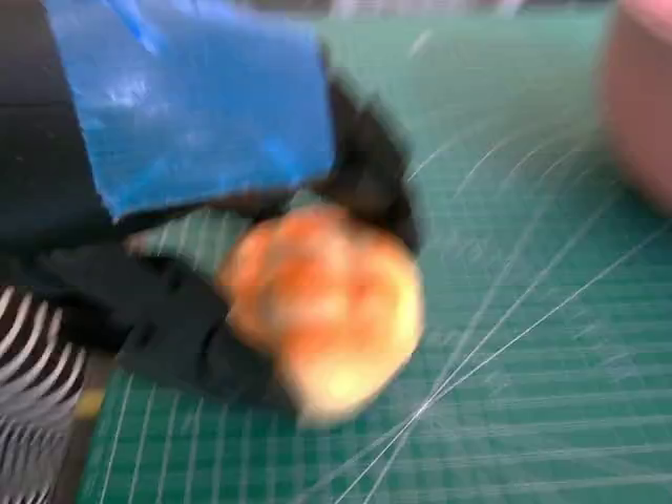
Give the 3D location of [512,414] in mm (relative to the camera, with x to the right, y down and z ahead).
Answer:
(69, 61, 158)

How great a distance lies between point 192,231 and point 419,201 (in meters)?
0.12

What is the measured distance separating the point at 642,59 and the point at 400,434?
17.0cm

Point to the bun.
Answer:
(327, 305)

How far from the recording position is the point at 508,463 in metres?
0.15

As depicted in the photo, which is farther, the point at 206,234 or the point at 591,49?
the point at 591,49

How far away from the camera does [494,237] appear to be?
0.701ft

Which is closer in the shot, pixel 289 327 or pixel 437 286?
pixel 289 327

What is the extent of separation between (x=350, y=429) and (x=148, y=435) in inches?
2.98

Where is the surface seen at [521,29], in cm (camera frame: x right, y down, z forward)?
(16.4, -19.8, 35.9)

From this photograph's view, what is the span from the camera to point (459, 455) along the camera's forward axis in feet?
0.49

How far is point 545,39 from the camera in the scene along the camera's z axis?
0.35 metres

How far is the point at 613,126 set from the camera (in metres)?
0.18

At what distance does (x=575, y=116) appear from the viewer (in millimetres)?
282

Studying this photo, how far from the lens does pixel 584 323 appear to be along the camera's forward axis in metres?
0.18

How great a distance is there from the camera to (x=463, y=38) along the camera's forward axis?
350mm

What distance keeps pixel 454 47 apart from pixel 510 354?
272mm

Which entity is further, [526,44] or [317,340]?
[526,44]
